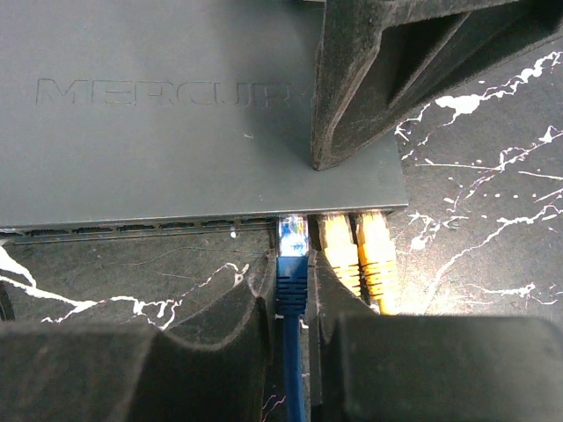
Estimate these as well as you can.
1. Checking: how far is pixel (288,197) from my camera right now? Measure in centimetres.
14.2
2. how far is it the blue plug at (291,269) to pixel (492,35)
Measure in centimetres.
9.9
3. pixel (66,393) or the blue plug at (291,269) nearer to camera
pixel (66,393)
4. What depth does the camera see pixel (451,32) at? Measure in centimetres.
8.5
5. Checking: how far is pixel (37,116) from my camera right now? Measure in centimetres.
13.8
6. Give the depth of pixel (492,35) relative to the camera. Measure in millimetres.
104
